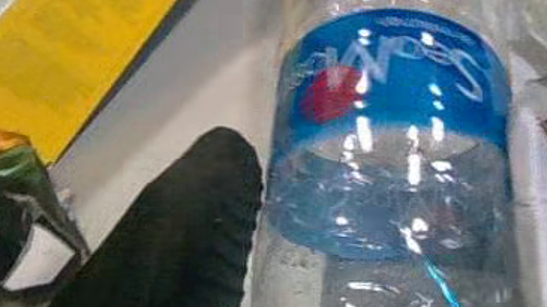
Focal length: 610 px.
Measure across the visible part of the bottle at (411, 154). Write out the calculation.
Physical size ≈ 3.6 cm
Edges: (270, 166), (505, 147)
Apparent size = √((505 − 270)² + (166 − 147)²) = 236 px
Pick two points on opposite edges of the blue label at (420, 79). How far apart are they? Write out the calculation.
Physical size ≈ 3.9 cm
Edges: (281, 82), (505, 78)
Apparent size = √((505 − 281)² + (82 − 78)²) = 224 px
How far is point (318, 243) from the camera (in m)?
0.09
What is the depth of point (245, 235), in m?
0.09
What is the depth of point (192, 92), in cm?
16.8
